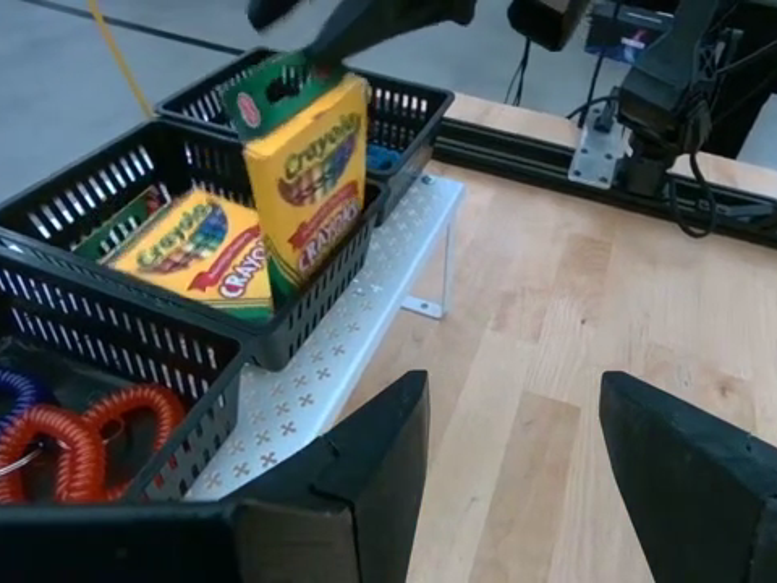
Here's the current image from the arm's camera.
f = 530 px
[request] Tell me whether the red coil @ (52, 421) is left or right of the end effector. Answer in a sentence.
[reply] For alignment with the red coil @ (52, 421), the direction of travel is left.
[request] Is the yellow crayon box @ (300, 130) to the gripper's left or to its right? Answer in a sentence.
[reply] From the hand's current position, the yellow crayon box @ (300, 130) is to the left.
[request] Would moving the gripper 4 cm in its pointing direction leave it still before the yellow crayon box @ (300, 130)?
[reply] Yep.
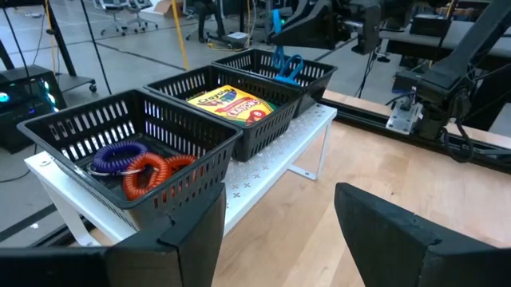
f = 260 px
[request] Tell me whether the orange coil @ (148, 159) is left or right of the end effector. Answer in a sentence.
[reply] For alignment with the orange coil @ (148, 159), the direction of travel is left.
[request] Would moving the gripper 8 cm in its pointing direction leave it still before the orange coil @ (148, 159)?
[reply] Yep.
